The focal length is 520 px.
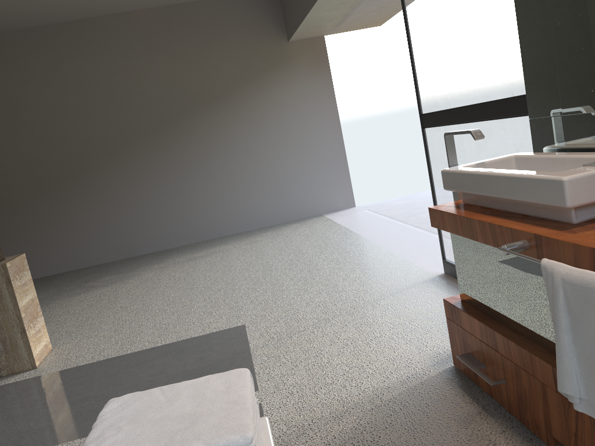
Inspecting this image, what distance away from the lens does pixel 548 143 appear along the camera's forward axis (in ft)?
6.64

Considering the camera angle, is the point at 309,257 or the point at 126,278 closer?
the point at 309,257

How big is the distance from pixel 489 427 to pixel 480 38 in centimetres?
376

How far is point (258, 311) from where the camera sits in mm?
3495

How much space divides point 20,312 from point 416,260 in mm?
2749

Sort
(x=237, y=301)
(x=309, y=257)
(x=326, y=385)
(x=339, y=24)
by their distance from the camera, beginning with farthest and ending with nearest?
(x=339, y=24), (x=309, y=257), (x=237, y=301), (x=326, y=385)

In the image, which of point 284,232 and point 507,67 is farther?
point 284,232

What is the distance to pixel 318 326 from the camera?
3.01 m

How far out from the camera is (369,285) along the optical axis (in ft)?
11.7

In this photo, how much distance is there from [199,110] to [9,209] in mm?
2653

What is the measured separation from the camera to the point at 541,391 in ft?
5.19

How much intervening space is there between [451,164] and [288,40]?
4.92 metres

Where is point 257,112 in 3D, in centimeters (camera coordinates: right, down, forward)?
(-52, -138, 675)

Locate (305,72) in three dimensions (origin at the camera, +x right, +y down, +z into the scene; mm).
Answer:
(103, -1920, 6792)

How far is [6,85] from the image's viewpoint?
6215mm

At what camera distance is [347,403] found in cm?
211

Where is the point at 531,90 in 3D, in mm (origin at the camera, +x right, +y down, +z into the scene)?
(932, -505, 2049)

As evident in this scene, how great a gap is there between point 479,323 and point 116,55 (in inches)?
230

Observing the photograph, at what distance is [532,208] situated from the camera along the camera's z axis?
63.2 inches

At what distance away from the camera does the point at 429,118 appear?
3214mm

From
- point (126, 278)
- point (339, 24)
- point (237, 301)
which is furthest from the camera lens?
point (339, 24)

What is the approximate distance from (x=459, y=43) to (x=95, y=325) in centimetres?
405

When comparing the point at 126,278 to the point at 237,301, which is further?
the point at 126,278
